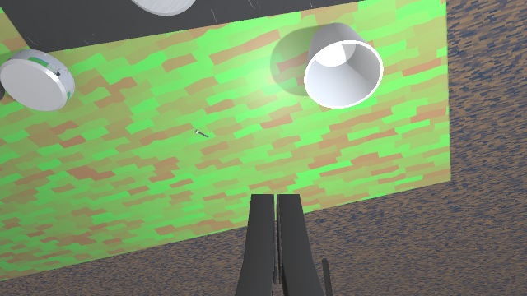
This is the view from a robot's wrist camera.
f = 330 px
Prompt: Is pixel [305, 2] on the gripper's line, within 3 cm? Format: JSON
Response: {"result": false}

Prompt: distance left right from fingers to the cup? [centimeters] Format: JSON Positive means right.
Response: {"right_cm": 10.4}

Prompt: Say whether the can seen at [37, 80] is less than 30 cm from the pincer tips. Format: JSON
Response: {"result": false}

